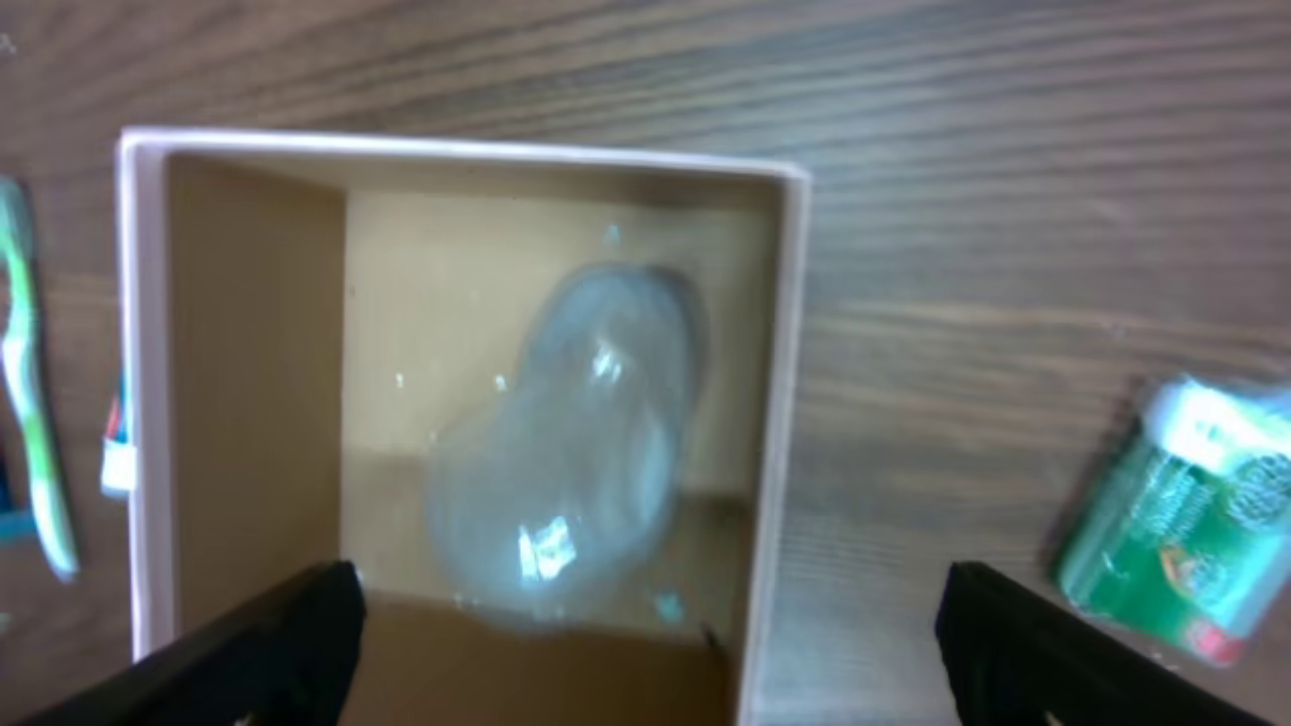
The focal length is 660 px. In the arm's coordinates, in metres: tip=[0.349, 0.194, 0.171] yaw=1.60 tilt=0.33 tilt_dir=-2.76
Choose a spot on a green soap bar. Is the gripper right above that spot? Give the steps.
Green soap bar: pixel (1177, 557)
Where the gripper would land: (692, 395)
Gap right in the image ≈ 0.169 m
Gap up in the image ≈ -0.048 m
Image right, in the arm's axes = (cos(yaw), sin(yaw)) = (cos(1.60), sin(1.60)) = (-0.029, 1.000)
Image up, in the arm's axes = (-sin(yaw), cos(yaw)) = (-1.000, -0.029)
Move = gap right × image right + gap up × image up = 0.169 × (-0.029, 1.000) + (-0.048) × (-1.000, -0.029) = (0.043, 0.170) m
New position = tip + move = (0.349, 0.194) + (0.043, 0.170) = (0.392, 0.364) m
Length of the move = √(0.043² + 0.170²) = 0.175 m
Lined up (within 0.02 m)? 0.175 ≥ 0.02, so no
